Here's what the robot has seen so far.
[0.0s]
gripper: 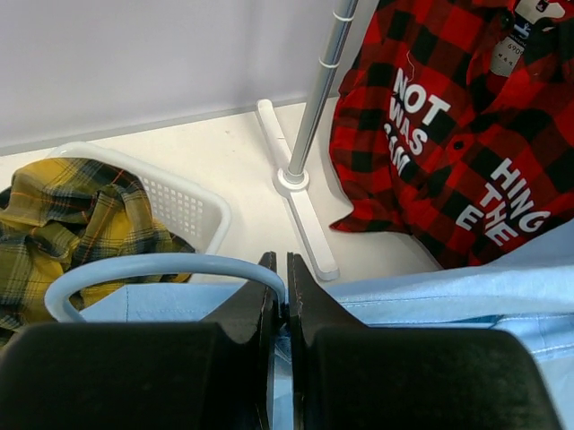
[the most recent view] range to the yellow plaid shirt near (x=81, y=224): 15.6 inches
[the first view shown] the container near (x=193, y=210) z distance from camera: 19.3 inches
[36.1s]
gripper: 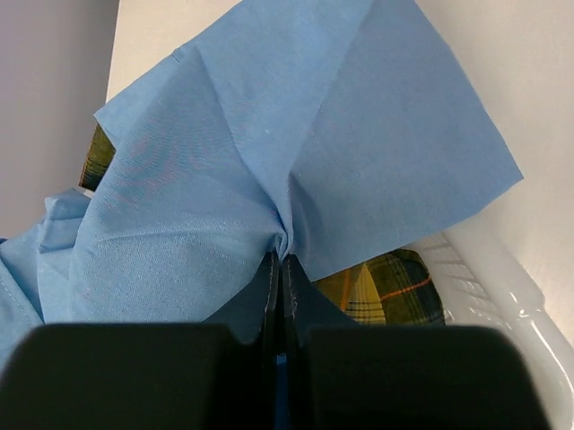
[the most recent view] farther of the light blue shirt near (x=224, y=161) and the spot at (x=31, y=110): the spot at (x=31, y=110)
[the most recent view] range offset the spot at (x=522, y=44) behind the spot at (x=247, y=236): 4.0 inches
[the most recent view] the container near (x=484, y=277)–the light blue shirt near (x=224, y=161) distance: 5.0 inches
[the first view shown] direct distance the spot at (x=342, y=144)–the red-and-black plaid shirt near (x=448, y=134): 7.5 inches
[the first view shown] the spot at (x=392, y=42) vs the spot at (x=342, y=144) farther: the spot at (x=342, y=144)
